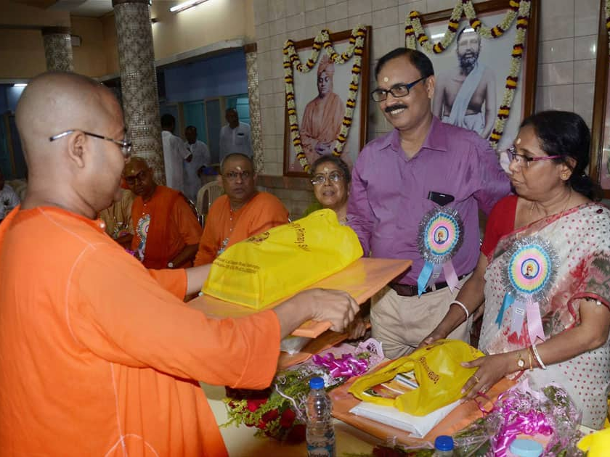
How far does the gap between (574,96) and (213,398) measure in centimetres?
331

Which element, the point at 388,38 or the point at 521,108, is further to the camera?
the point at 388,38

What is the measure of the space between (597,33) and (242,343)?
366 centimetres

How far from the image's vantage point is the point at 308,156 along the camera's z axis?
19.8 feet

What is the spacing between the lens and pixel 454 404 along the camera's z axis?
71.5 inches

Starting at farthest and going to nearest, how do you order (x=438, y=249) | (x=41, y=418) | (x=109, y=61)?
1. (x=109, y=61)
2. (x=438, y=249)
3. (x=41, y=418)

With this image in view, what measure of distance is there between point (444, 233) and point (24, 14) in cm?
1159

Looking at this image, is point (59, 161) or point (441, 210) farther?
point (441, 210)

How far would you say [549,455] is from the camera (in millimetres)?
1538

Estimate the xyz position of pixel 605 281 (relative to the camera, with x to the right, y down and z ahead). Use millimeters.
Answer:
(1028, 180, 1891)

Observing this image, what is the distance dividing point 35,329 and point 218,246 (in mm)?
2789

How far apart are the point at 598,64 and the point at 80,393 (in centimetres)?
384

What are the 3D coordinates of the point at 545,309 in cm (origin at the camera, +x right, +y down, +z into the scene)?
(89, 30, 204)

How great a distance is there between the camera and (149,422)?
1.34 m

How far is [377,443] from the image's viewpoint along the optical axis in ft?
5.60

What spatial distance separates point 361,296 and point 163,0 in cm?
1086

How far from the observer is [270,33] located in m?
6.33

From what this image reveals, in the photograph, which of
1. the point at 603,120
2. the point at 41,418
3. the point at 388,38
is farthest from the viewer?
the point at 388,38

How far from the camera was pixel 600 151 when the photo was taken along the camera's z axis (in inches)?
149

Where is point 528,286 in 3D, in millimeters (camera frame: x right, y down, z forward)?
(842, 218, 2082)

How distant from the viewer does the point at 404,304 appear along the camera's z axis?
2.75 m

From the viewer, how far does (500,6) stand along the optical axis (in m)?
4.15

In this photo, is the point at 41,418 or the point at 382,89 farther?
the point at 382,89
